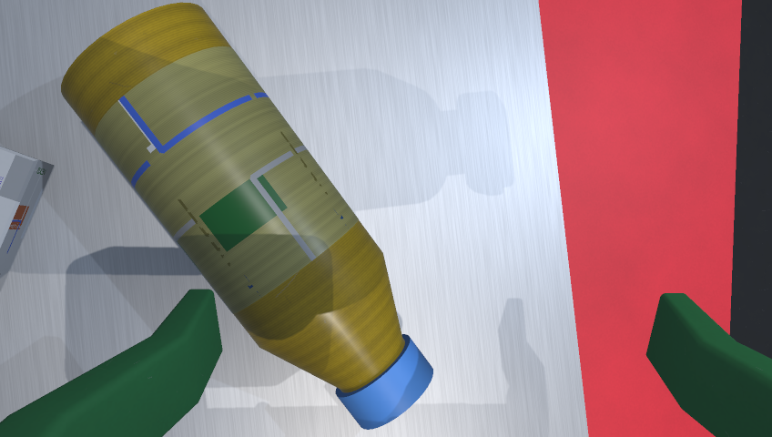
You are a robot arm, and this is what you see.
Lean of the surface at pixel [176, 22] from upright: 57°
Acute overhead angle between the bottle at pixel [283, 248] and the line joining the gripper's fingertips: 53°
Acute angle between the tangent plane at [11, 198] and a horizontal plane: 1°
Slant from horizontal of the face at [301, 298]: 10°
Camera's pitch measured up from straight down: 12°
